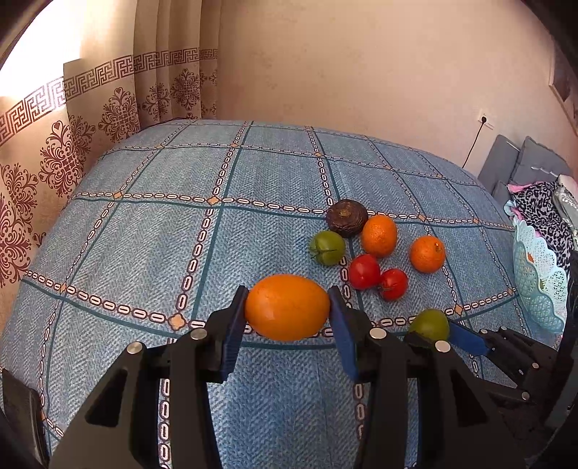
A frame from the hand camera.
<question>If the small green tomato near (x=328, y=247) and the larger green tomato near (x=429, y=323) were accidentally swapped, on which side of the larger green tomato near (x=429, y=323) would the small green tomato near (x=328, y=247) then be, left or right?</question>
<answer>Right</answer>
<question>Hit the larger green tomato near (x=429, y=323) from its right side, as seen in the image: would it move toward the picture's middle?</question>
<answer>Yes</answer>
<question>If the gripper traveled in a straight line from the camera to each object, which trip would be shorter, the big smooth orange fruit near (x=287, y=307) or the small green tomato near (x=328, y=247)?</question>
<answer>The big smooth orange fruit</answer>
